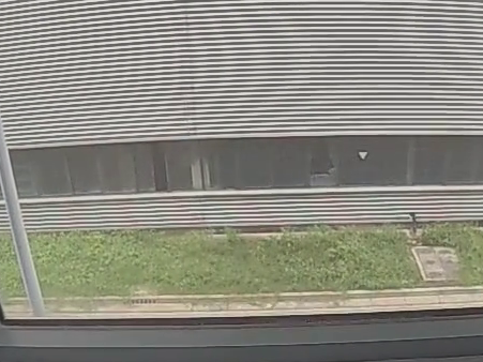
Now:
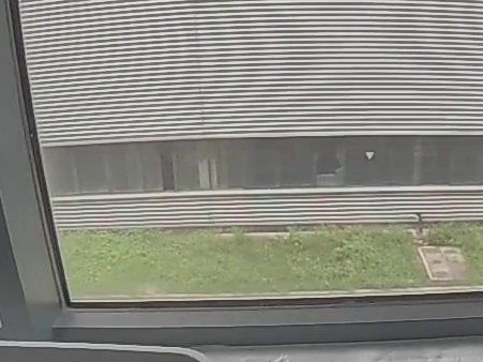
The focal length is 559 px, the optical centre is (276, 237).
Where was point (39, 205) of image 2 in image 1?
out of view
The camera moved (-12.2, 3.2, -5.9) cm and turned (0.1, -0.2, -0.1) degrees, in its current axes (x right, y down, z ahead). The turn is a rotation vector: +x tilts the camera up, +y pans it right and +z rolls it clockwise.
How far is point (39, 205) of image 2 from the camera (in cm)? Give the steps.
Same point in image 1: out of view, so can't triangulate
Depth by eye ≈ 101.3 cm
